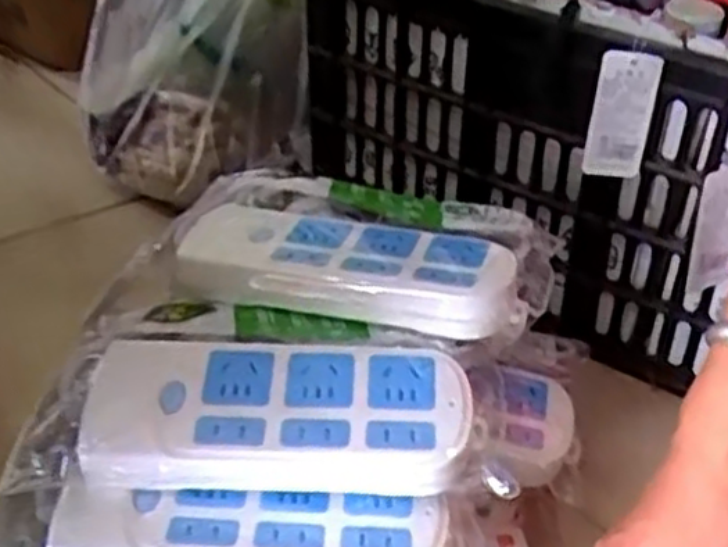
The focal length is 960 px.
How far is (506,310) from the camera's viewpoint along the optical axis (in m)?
0.520

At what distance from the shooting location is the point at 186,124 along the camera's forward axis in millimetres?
904

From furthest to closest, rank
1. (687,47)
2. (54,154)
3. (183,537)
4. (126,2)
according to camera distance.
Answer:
(54,154) > (126,2) > (687,47) > (183,537)

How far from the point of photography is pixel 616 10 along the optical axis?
0.620 meters

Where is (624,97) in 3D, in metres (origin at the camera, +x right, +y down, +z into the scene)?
(0.173, -0.116, 0.629)

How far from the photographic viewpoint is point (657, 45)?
1.983 ft

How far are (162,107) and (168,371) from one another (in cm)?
48.5

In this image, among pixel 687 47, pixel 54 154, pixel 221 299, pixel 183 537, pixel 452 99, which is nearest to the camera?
pixel 183 537

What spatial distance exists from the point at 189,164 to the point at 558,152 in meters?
0.355

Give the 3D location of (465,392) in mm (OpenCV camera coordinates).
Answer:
(51, 60, 487)

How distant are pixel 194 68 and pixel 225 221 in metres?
0.351

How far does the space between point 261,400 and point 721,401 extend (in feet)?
0.732

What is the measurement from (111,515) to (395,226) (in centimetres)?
23.1

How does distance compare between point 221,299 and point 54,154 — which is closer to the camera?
point 221,299

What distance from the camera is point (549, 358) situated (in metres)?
0.642

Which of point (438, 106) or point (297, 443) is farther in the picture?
point (438, 106)

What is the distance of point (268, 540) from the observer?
0.462 m

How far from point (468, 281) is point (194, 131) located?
453 mm

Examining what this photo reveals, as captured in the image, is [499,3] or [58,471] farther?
[499,3]

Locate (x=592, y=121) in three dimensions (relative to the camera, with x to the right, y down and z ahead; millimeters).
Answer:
(153, -102, 637)

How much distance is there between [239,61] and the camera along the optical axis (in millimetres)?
863

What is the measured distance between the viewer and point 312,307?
1.768ft

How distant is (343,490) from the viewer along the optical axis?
0.477 meters
